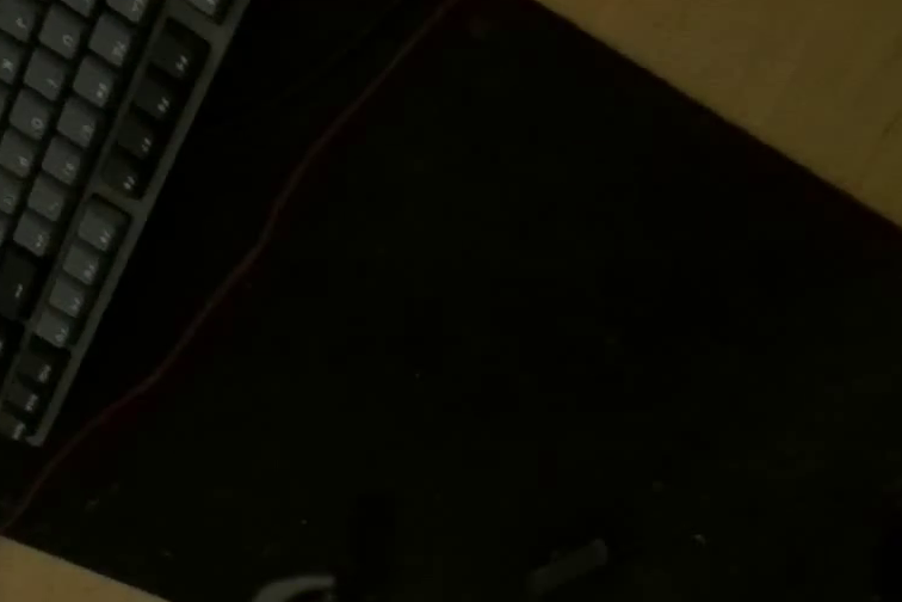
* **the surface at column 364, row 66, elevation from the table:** 0.0 inches
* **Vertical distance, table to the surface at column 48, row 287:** 1.0 inches
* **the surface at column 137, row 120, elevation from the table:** 1.2 inches
